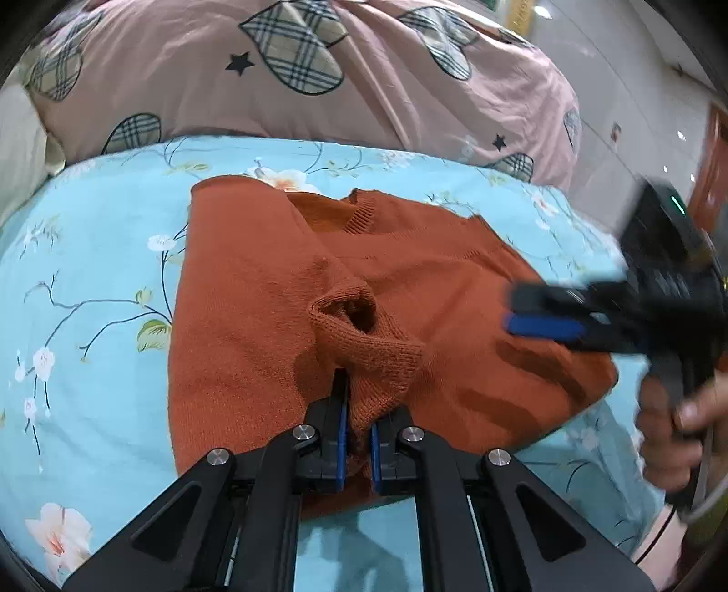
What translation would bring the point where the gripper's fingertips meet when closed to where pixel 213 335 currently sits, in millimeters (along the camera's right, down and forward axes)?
(-75, -19, 1)

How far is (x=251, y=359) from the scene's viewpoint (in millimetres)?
135

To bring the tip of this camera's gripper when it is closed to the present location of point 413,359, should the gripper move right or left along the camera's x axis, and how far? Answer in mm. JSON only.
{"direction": "right", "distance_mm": 20}

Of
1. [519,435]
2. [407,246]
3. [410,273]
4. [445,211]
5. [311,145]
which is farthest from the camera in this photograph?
[311,145]

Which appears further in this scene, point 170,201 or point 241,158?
point 241,158

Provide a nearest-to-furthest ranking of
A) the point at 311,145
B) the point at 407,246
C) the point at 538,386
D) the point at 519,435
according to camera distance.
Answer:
the point at 519,435
the point at 538,386
the point at 407,246
the point at 311,145

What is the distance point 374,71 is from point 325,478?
536 millimetres

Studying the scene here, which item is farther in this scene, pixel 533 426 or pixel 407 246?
pixel 407 246

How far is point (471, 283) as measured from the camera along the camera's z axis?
0.797 feet

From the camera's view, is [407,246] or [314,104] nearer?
[407,246]

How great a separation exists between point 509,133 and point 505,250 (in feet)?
1.39

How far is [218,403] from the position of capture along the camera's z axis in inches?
4.56

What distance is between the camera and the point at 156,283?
18.7 centimetres

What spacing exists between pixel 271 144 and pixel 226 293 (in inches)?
13.48

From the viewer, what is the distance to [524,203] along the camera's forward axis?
46.5 centimetres

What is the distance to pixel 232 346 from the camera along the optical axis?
133mm

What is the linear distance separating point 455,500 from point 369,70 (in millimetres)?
529

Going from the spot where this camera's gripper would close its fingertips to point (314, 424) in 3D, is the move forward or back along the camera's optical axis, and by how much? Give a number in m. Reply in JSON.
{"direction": "back", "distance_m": 0.045}

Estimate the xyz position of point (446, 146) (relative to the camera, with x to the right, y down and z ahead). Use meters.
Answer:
(0.179, -0.323, 0.486)

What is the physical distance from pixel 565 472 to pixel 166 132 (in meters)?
0.65

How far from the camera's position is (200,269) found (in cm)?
15.3

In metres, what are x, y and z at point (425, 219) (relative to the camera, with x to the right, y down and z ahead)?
(0.080, -0.102, 0.316)

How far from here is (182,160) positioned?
12.21 inches

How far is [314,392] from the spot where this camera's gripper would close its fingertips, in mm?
24

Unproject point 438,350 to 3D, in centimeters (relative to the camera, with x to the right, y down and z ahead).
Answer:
(5.6, 3.1, 18.7)

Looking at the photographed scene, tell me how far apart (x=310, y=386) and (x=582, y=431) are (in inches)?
8.23

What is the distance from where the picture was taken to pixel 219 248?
0.16 m
